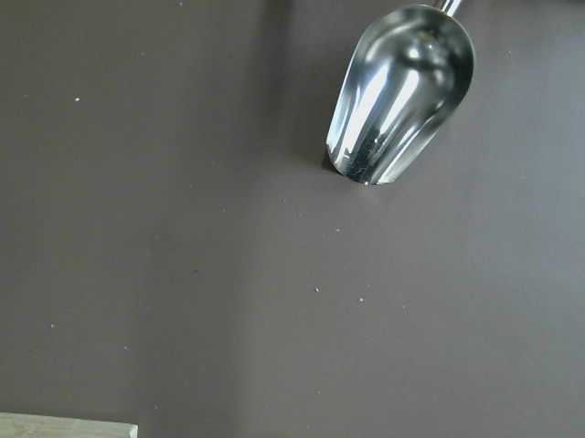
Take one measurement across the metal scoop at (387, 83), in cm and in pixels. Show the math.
Actual size ~ 9.4 cm
Edge pixels: (347, 70), (455, 106)
Size in the image = sqrt((455 - 347)**2 + (106 - 70)**2) = 114 px
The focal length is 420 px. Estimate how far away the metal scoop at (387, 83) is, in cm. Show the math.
Distance from the camera = focal length * actual size / size in the image = 420 * 9.4 / 114 = 34.6 cm
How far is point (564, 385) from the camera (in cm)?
36.9
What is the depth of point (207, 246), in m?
0.37
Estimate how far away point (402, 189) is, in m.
0.38
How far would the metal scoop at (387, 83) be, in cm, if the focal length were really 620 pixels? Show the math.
Distance from the camera = focal length * actual size / size in the image = 620 * 9.4 / 114 = 51.1 cm
